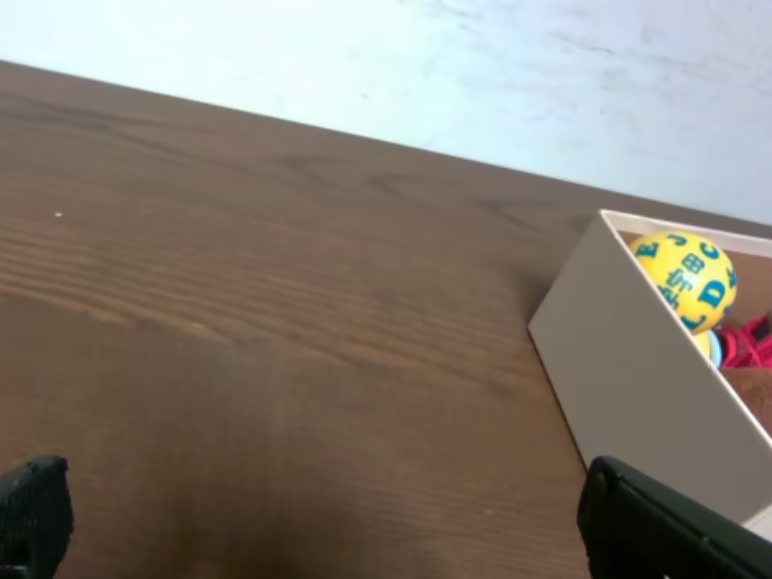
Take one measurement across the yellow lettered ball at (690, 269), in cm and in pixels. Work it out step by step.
Actual size: about 5.4 cm
Endpoints: (663, 232), (723, 315)
Apparent size = sqrt((723 - 663)^2 + (315 - 232)^2) = 102 px
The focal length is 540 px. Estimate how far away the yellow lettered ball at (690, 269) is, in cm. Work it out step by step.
Distance from the camera = focal length * actual size / apparent size = 540 * 5.4 / 102 = 28.6 cm
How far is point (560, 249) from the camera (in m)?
0.488
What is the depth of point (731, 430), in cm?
20.9
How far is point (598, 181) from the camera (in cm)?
60.7
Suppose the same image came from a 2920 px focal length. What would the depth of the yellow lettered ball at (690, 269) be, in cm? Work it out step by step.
Distance from the camera = focal length * actual size / apparent size = 2920 * 5.4 / 102 = 154.6 cm
